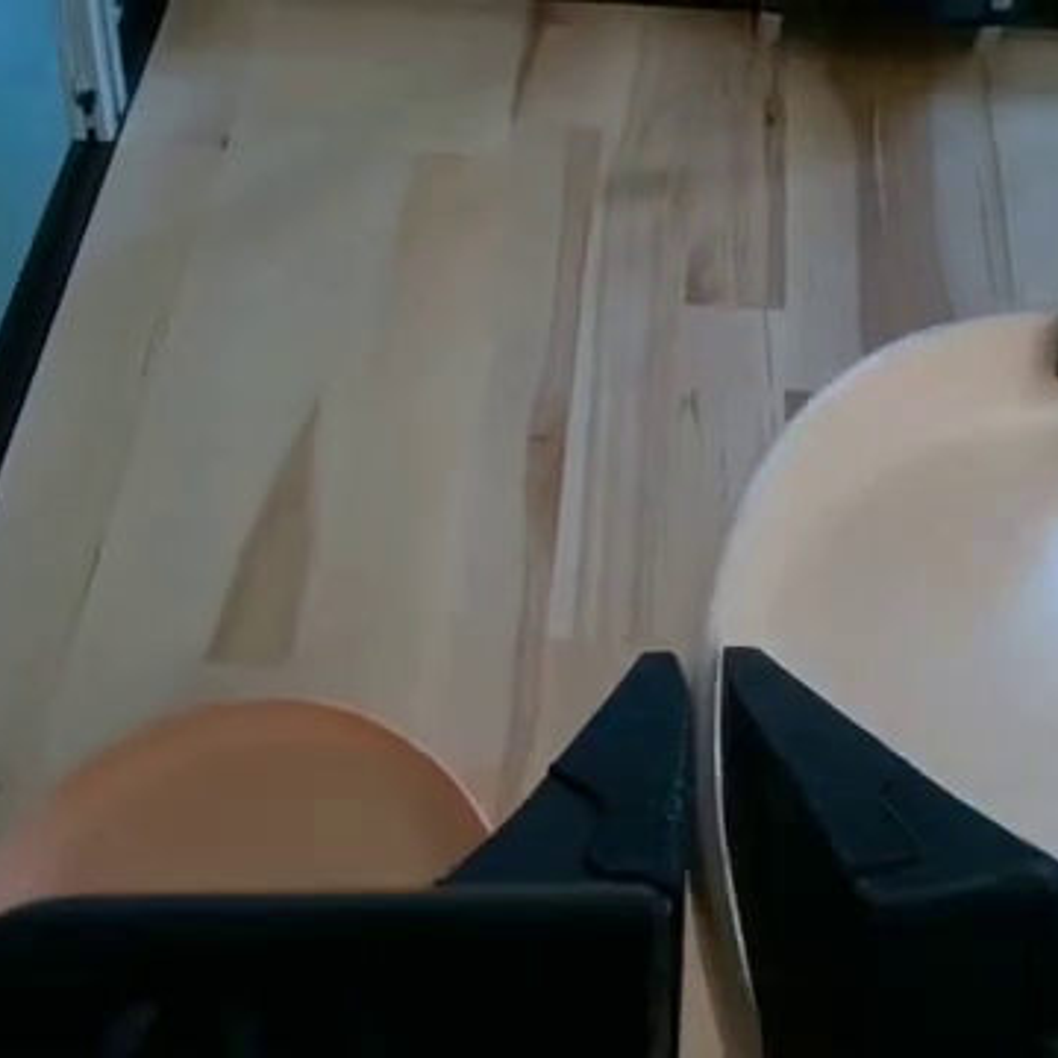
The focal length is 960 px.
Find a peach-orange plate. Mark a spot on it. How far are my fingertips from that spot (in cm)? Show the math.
Where the fingertips would meet: at (706, 694), depth ≈ 10.9 cm
Peach-orange plate: at (260, 794), depth ≈ 33.3 cm
Ahead = object depth − fingertip depth = 33.3 − 10.9 = 22.4 cm
Right of the fingertips ≈ -13.5 cm
Down from the fingertips ≈ 7.4 cm
Total distance = √(ahead² + right² + down²) = √(22.4² + (-13.5)² + 7.4²) = 27.2 cm
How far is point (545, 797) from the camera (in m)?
0.071
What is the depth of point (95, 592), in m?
0.364
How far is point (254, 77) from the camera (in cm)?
46.6
